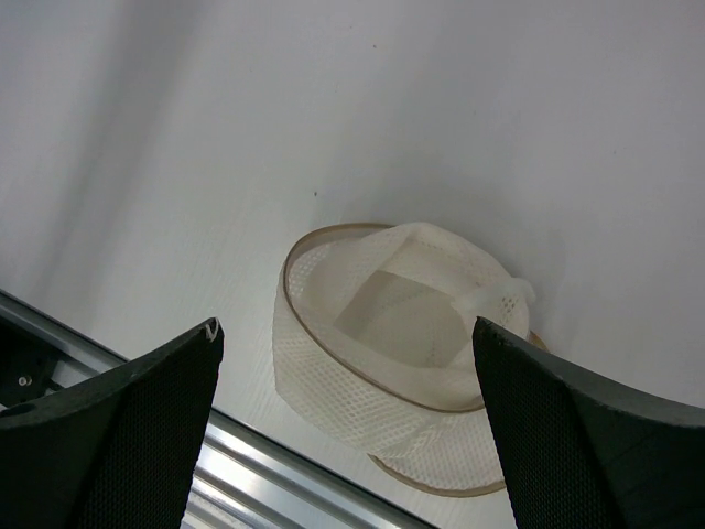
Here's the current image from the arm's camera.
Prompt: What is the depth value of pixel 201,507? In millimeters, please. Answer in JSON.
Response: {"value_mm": 372}

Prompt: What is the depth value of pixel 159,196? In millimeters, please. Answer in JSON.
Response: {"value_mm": 403}

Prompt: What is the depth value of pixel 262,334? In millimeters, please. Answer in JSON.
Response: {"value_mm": 372}

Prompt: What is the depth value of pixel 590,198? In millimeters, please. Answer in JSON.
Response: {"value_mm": 325}

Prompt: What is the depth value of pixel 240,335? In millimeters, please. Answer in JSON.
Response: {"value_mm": 376}

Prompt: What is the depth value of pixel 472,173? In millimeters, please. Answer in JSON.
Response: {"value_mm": 344}

